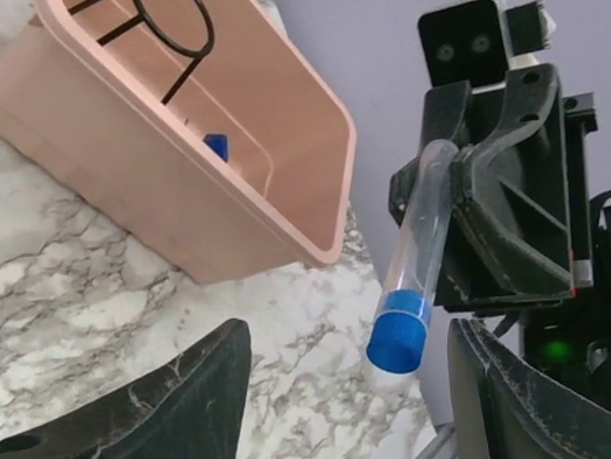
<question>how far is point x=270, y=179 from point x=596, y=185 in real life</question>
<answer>around 408 millimeters</answer>
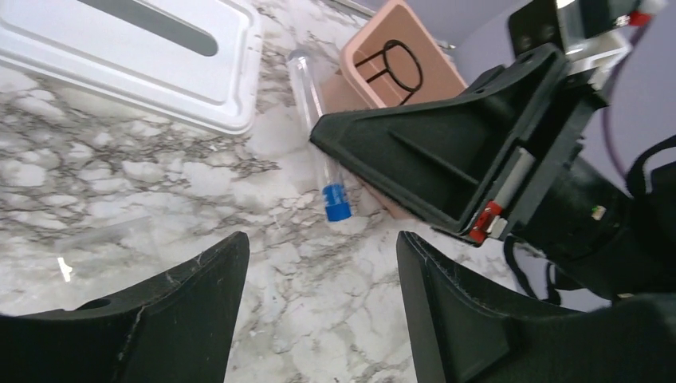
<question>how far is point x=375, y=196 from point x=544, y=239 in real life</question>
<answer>around 384 millimeters</answer>
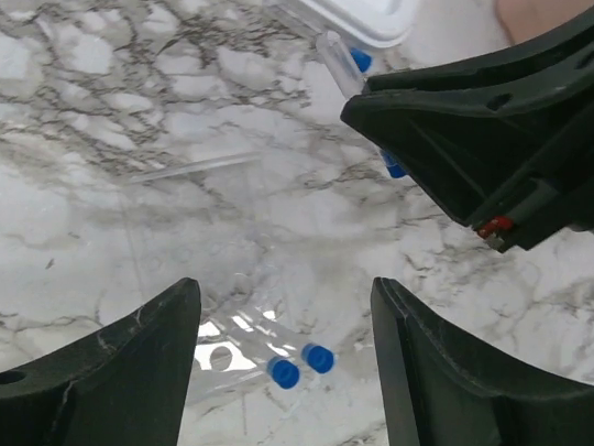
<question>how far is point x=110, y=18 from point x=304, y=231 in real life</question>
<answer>around 174 millimeters</answer>
